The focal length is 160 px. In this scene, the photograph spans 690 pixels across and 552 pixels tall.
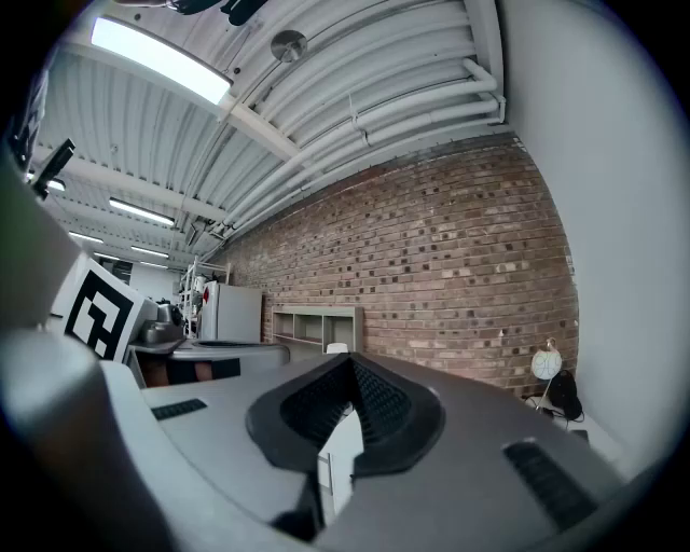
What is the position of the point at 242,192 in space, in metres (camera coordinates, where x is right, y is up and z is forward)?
(-1.524, 1.155, 1.931)

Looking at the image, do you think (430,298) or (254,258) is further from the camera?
(254,258)

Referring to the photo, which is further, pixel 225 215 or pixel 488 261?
pixel 225 215

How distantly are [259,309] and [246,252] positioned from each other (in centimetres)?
113.4

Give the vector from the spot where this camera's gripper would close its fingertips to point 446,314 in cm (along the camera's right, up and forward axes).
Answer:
(56.2, -17.8, 73.5)

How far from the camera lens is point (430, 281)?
36.22 inches

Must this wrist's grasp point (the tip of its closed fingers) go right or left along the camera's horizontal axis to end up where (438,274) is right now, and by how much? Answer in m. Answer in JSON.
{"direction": "right", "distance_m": 0.533}

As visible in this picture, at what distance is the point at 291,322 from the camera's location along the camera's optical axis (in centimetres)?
139.8

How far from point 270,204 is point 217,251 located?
102.72 inches

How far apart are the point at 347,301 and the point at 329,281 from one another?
9.30 inches

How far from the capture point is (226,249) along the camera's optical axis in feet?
9.353

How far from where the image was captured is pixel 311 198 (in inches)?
64.50

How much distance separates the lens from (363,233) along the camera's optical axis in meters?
1.221

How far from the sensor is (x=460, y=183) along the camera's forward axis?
0.889 meters

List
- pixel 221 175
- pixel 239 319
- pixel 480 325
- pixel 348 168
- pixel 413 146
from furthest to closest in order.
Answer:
pixel 221 175, pixel 239 319, pixel 348 168, pixel 413 146, pixel 480 325

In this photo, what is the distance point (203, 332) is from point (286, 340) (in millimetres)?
998

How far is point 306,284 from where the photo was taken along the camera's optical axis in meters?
1.448

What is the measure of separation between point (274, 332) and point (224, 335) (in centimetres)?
51.4

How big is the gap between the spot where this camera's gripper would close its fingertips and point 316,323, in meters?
1.248

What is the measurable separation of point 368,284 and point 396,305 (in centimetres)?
24.7

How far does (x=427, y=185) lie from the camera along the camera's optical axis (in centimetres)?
101.2

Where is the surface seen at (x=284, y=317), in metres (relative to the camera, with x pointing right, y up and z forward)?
(-0.618, -0.411, 1.453)

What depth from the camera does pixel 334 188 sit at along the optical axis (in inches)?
58.31

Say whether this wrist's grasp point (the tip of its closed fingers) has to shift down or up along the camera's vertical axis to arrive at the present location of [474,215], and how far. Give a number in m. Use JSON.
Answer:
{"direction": "up", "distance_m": 0.414}

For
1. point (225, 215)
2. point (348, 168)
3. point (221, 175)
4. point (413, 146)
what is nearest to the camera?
point (413, 146)

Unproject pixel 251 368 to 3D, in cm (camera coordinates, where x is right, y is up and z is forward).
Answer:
(-8.4, -8.1, 11.6)
